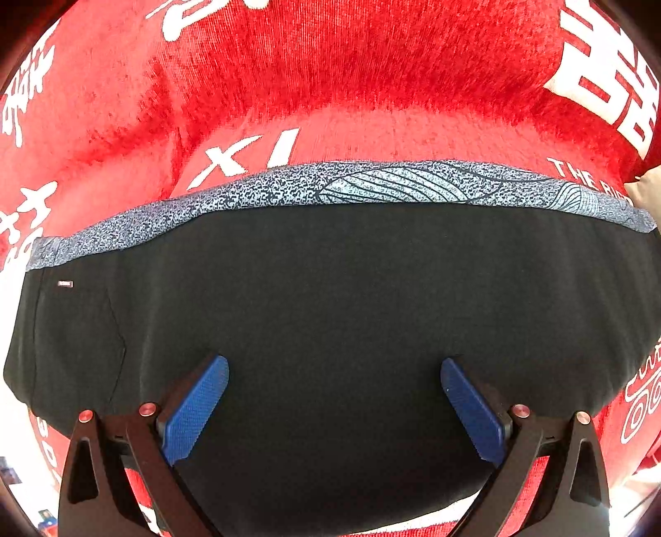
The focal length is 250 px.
**Question:** Tell me the distance from the camera to the red blanket near (331,83).
a) 17.3 inches
b) 6.7 inches
c) 10.8 inches
**Answer:** b)

**Question:** camera to the surface at (198,82) distance pls
a) 5.8 inches
b) 3.9 inches
**Answer:** a)

**Question:** Tell me the distance from the viewpoint to the surface at (262,248).
a) 20.1 inches
b) 8.0 inches
c) 12.7 inches
d) 5.0 inches
**Answer:** d)

